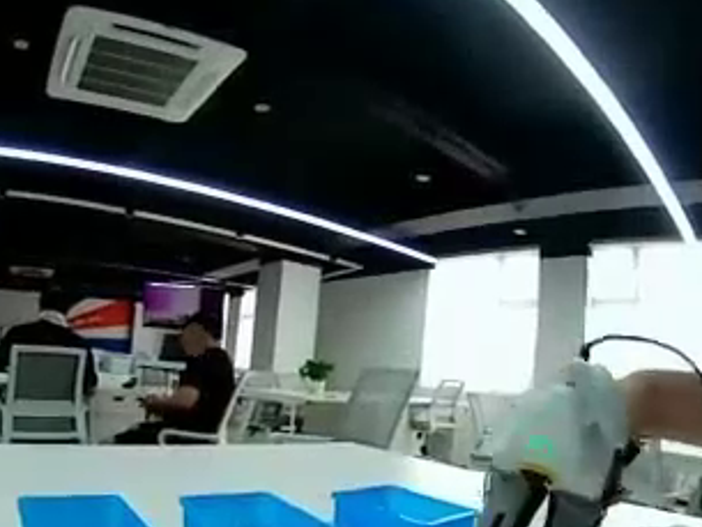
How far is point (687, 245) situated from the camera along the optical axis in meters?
3.530

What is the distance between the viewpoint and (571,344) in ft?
13.215

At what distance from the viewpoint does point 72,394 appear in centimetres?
223.7

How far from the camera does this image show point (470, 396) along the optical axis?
4.287m

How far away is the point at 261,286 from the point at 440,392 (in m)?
2.146

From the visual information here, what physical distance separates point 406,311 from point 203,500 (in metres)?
4.565

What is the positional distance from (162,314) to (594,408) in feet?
10.784

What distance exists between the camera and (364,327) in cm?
518.8

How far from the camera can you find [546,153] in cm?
329.2

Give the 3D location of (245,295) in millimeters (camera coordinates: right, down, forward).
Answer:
(-1119, 326, 5094)

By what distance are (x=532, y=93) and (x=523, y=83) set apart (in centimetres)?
10.6

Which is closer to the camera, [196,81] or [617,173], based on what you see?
[196,81]

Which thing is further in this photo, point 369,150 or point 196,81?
point 369,150

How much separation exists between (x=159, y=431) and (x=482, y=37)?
2.556 metres

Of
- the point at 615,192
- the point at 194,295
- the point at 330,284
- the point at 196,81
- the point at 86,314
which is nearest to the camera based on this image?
the point at 196,81

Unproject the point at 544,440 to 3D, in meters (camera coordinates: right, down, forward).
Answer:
(0.109, 0.093, 0.242)

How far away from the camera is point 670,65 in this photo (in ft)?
6.875

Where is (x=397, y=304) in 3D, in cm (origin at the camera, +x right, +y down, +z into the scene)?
(48.0, 42.7, 505.8)

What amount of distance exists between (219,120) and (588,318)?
3405 millimetres

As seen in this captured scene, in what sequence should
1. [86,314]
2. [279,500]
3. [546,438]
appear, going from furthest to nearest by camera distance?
[86,314]
[279,500]
[546,438]

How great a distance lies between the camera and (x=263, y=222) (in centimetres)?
484.0

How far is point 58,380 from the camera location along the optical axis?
2.184 m

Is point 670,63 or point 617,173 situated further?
point 617,173
